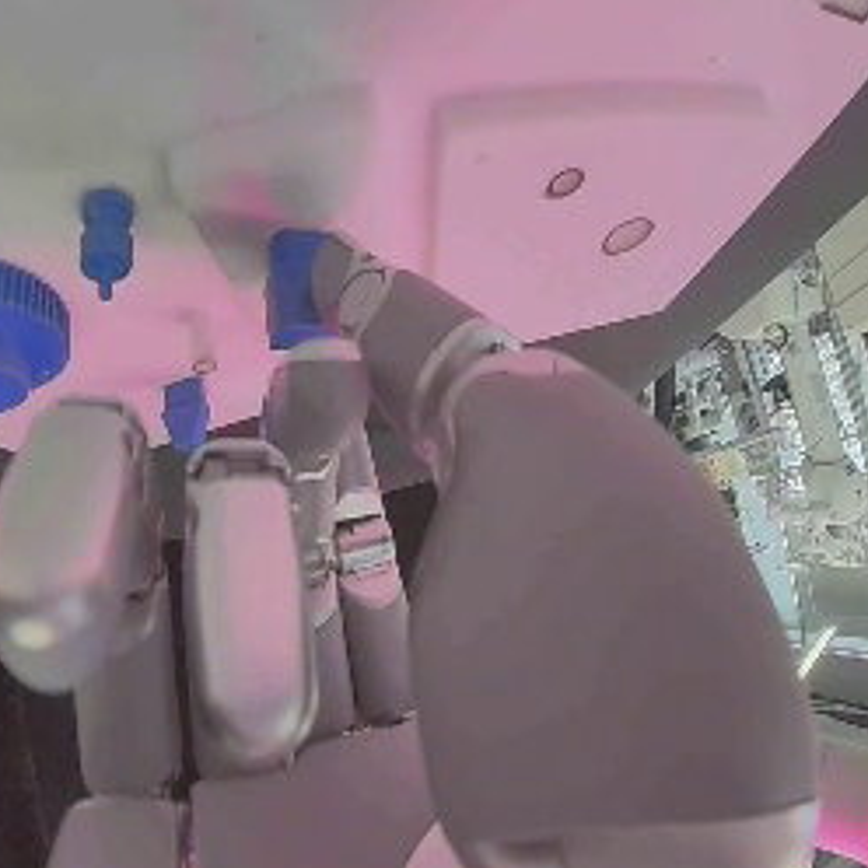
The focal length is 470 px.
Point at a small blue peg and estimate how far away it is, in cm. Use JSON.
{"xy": [103, 225], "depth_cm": 9.4}
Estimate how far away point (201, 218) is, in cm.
10.8
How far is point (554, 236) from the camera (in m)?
0.16
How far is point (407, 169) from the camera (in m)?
0.12
